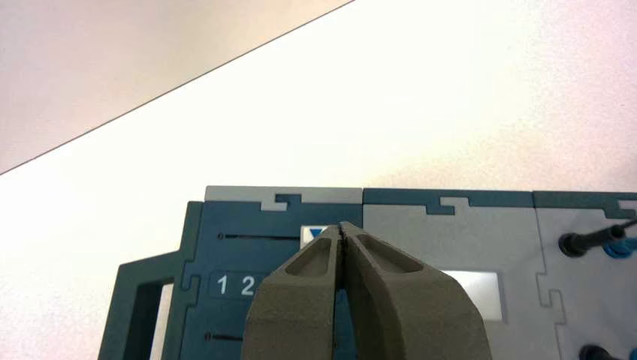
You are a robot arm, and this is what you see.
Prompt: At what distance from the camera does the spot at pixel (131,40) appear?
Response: 28.4 centimeters

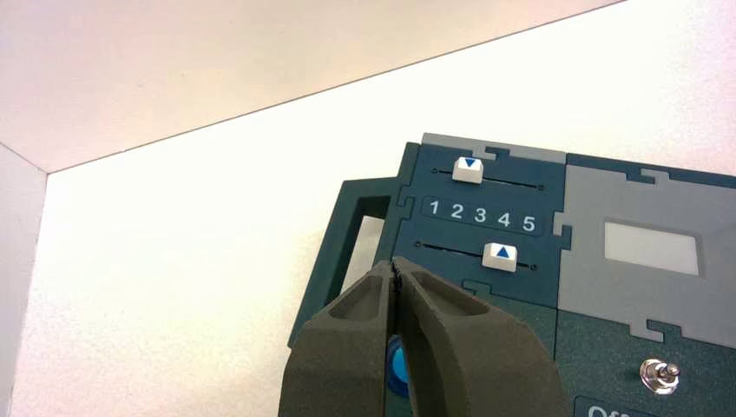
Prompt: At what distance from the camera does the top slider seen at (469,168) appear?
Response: 24.4 centimeters

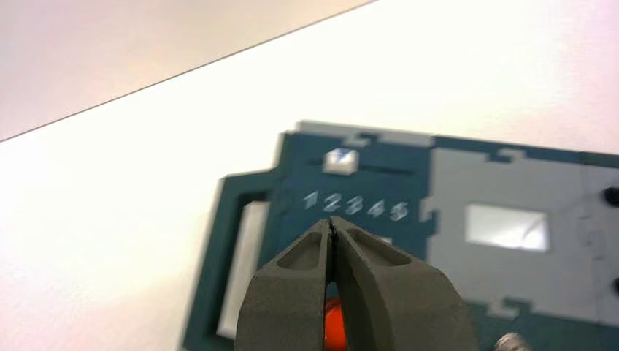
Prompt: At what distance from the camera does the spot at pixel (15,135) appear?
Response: 36.9 centimeters

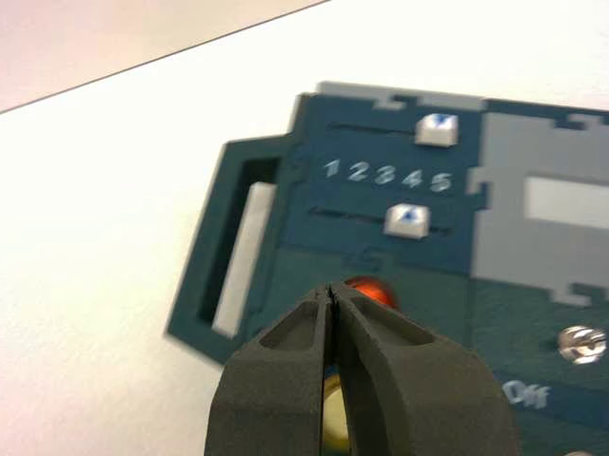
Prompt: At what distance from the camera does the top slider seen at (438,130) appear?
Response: 22.4 centimeters

